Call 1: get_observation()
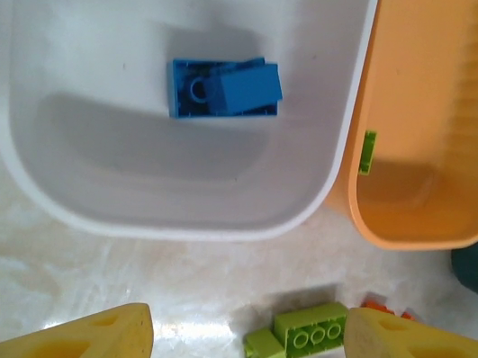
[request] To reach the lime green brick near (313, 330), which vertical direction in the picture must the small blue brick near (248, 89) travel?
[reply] down
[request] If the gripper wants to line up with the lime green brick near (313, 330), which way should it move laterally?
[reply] right
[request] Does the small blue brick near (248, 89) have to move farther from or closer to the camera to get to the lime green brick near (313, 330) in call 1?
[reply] farther
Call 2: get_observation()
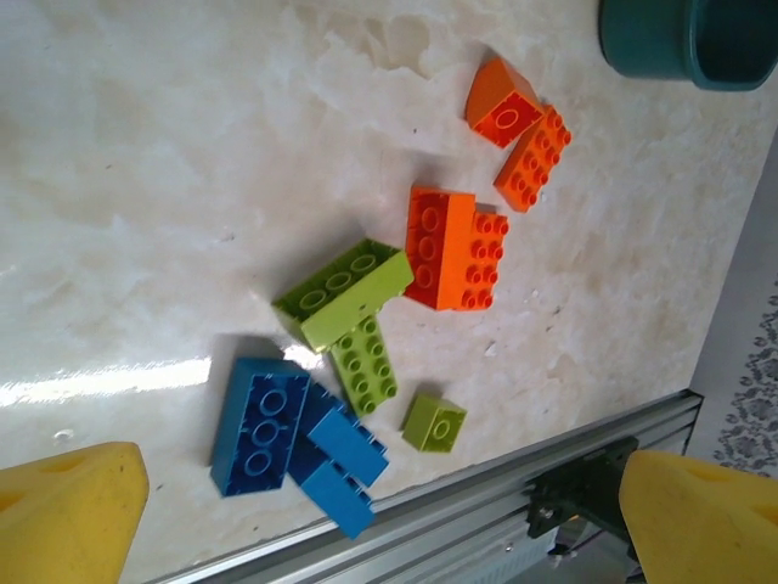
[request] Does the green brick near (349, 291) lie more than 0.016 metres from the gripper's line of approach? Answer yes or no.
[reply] yes
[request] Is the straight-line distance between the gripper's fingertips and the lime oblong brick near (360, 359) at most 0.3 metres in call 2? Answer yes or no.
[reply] yes
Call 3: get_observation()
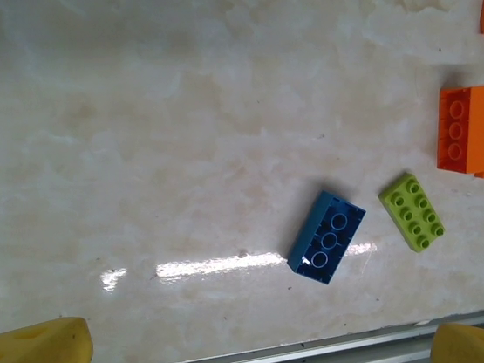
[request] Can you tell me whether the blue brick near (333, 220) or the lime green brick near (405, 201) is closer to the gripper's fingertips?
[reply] the blue brick
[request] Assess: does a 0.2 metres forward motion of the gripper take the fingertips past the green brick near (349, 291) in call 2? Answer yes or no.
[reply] yes
